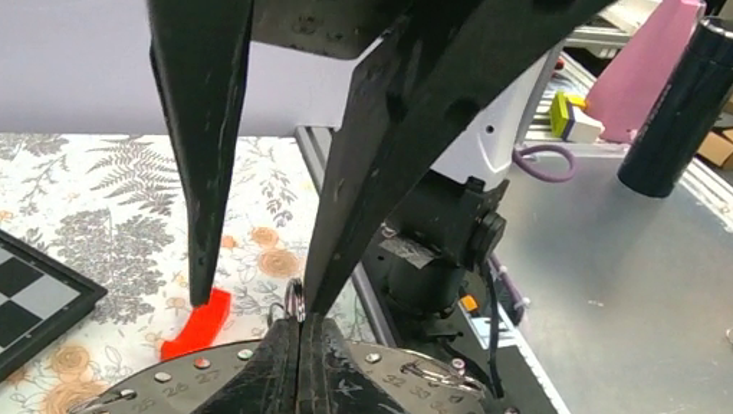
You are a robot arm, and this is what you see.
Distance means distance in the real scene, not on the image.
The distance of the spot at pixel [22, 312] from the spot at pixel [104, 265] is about 9.3 cm.
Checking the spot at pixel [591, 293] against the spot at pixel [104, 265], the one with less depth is the spot at pixel [104, 265].
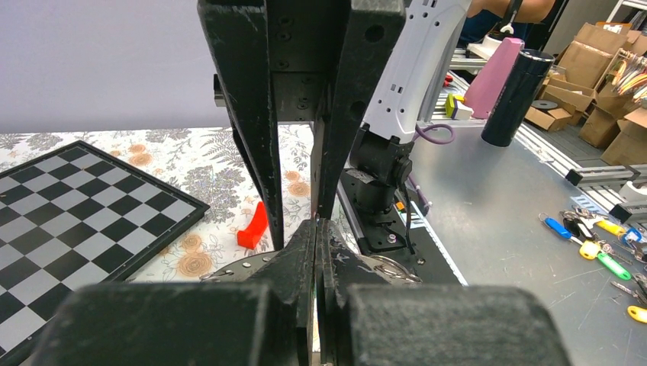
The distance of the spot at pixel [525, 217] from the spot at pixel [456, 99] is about 43.2 cm.
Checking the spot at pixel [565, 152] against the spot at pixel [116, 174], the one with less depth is the spot at pixel [116, 174].
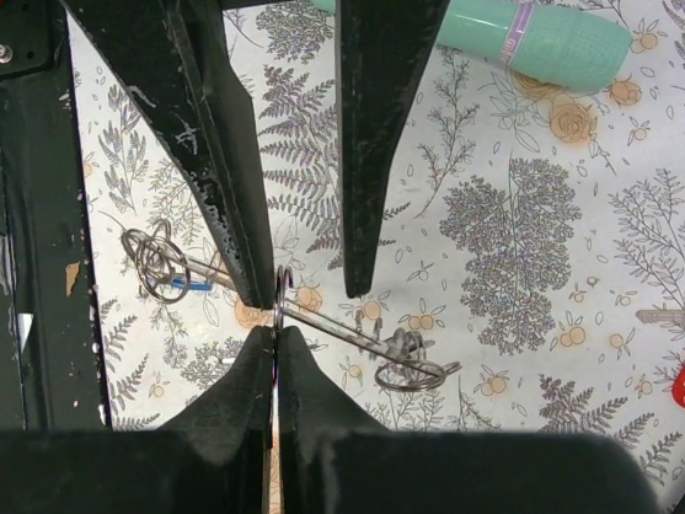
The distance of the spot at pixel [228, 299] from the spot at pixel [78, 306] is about 11.4 cm.
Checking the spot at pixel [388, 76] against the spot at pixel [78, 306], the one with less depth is the spot at pixel [388, 76].
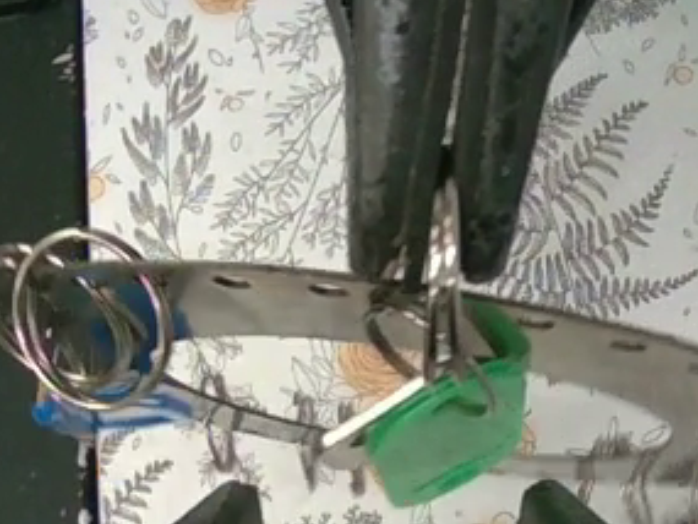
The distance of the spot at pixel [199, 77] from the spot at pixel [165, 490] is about 17.1 cm.
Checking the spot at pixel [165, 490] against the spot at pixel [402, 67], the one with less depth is the spot at pixel [402, 67].
